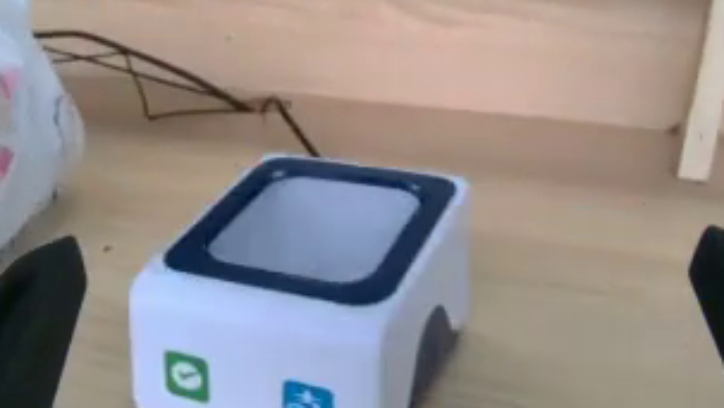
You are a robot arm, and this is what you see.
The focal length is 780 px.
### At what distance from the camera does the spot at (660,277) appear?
38.4 centimeters

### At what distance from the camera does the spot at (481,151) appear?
54.5 centimeters

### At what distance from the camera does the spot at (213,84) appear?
72.9 centimeters

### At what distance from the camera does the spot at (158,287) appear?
26.8 centimeters

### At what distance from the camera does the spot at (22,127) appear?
42.2 centimeters

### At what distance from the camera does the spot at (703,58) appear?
48.7 centimeters

